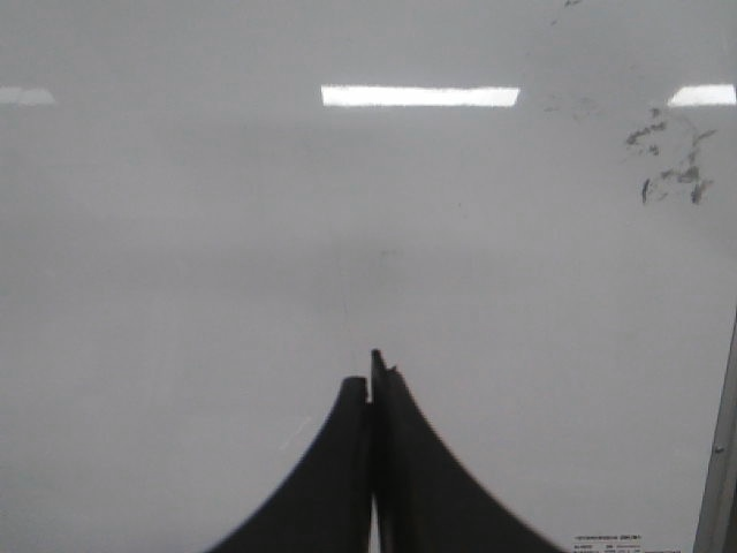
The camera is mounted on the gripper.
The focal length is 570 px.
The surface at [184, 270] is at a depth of 14in.
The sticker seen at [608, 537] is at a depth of 16in.
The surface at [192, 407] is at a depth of 15in.
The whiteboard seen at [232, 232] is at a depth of 14in.
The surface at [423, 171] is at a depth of 13in.
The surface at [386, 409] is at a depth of 4in.
